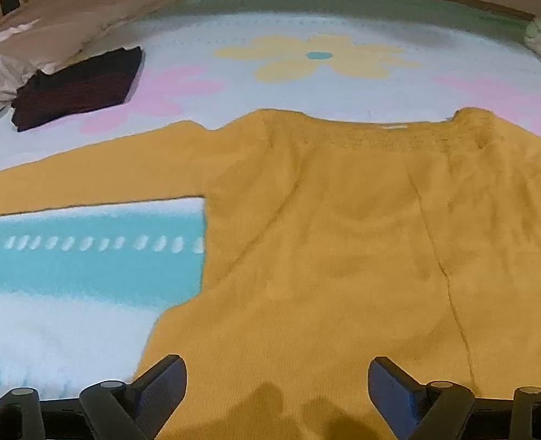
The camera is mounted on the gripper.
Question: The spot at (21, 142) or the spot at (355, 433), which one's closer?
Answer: the spot at (355, 433)

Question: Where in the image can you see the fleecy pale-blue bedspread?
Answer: (26, 299)

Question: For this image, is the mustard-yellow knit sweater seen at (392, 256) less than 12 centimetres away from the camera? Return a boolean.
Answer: false

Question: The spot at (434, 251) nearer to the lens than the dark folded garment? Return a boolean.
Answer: true

